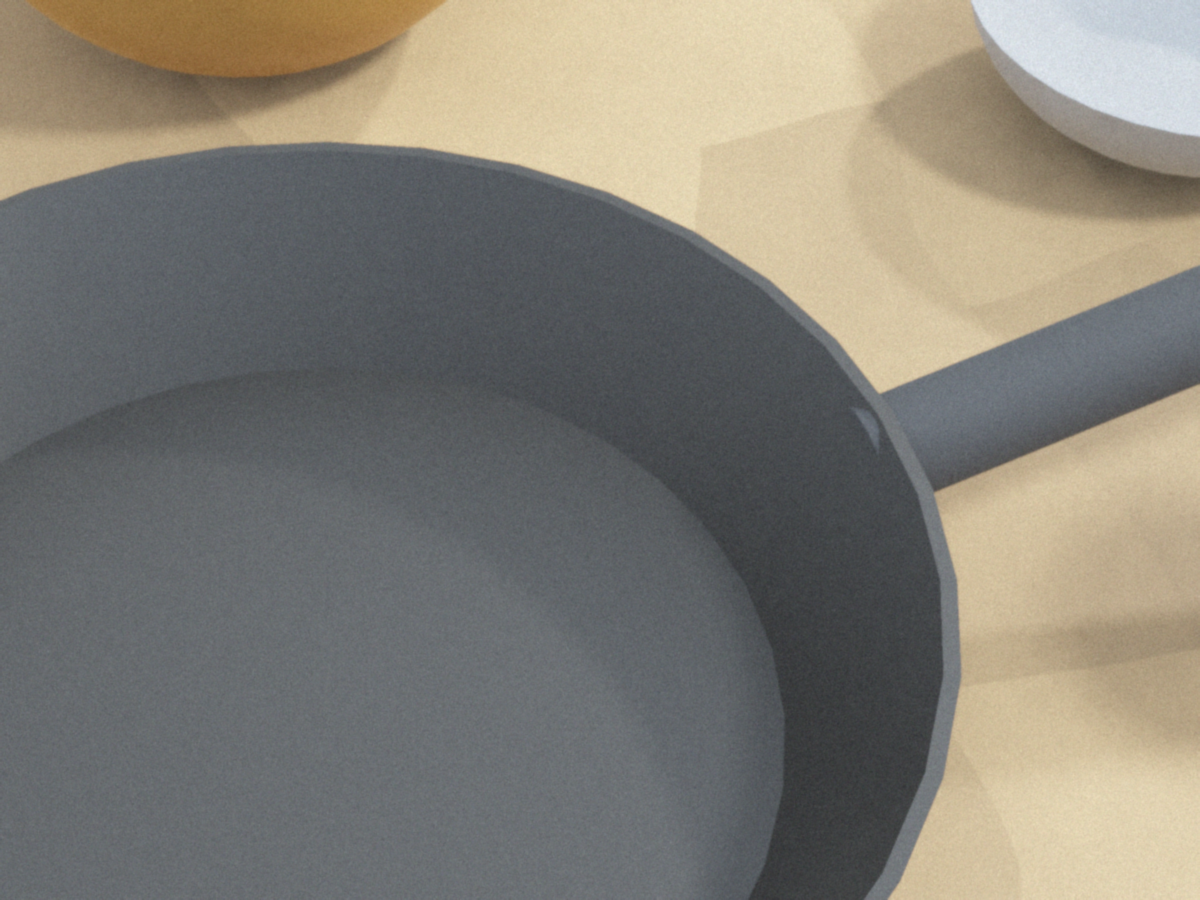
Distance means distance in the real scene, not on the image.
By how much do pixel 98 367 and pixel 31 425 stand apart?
19mm

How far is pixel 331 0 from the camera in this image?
474 millimetres

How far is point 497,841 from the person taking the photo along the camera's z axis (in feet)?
1.217

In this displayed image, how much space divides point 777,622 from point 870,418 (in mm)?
44

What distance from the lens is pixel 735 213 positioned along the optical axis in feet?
1.625

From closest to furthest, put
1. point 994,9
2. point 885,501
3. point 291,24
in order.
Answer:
point 885,501, point 291,24, point 994,9

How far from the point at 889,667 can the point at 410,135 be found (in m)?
0.214

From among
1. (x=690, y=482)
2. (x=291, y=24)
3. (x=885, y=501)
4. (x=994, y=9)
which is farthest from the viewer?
(x=994, y=9)

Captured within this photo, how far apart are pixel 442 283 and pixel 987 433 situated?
0.409 ft

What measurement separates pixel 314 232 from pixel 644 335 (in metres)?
0.075

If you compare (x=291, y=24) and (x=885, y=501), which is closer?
(x=885, y=501)

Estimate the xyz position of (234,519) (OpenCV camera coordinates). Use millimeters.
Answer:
(-75, 14, 422)

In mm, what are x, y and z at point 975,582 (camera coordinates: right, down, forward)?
(76, 27, 418)

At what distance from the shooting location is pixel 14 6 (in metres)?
0.550

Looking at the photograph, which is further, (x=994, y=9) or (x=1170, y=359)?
(x=994, y=9)

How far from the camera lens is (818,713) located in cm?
37.9

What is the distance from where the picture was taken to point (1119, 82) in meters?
0.525

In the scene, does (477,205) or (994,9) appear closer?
(477,205)

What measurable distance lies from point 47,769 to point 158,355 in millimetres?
102

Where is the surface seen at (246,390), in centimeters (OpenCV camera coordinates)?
(-7.6, -1.3, 44.7)

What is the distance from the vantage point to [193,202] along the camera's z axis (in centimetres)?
43.8

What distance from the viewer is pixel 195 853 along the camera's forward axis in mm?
369

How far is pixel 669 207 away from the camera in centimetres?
49.6
